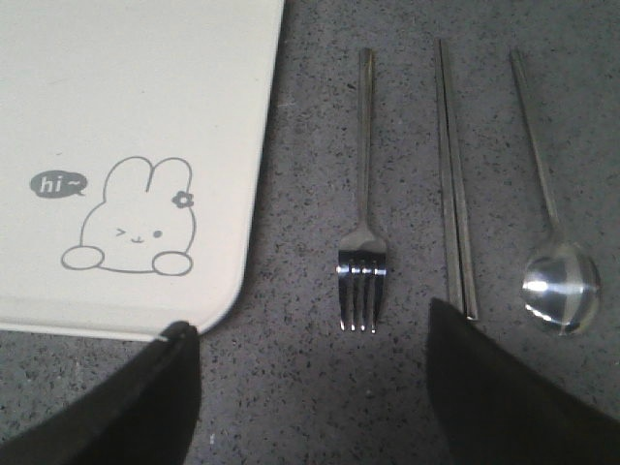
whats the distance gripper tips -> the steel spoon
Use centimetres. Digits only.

17.3

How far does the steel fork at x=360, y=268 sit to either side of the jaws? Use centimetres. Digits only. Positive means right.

2.3

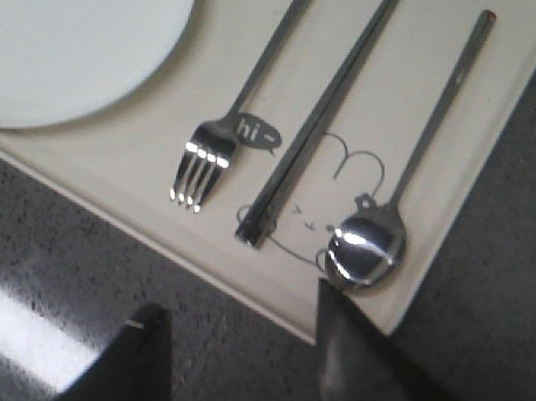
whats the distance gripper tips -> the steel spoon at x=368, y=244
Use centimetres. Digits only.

18.7

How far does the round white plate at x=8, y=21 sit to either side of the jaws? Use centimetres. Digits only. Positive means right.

-13.5

